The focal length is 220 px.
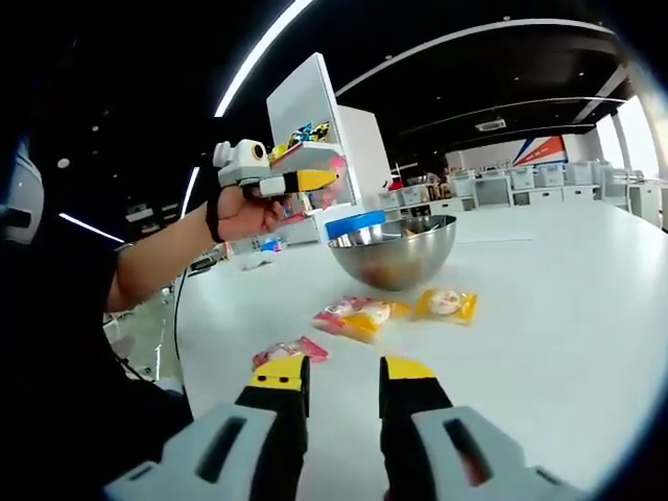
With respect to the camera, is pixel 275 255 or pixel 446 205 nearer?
pixel 275 255

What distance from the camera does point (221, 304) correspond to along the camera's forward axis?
1.505 ft

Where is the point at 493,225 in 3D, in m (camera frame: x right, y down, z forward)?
(0.447, -0.076, 0.547)

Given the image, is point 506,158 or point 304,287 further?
point 506,158

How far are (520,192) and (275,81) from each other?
126.01 inches

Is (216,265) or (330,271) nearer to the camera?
(330,271)

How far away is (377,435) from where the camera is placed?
10.2 centimetres

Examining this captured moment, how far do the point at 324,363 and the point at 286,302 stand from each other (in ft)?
0.696

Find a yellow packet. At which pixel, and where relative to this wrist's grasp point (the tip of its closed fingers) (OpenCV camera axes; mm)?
(446, 304), offset (99, 1, 87)

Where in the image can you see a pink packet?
(288, 351)

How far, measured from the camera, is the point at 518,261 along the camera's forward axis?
280mm

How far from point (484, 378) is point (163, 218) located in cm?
760.9

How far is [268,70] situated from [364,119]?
1.848 m

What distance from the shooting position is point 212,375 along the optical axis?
19.1 centimetres

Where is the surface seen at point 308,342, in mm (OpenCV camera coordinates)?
(-39, 100, 225)

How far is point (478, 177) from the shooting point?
192.5cm

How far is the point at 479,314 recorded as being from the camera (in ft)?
0.647

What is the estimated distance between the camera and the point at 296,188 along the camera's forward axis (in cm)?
26.1

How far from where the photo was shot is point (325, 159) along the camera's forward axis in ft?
4.280

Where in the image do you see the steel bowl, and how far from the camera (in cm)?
(397, 251), 24.5 cm
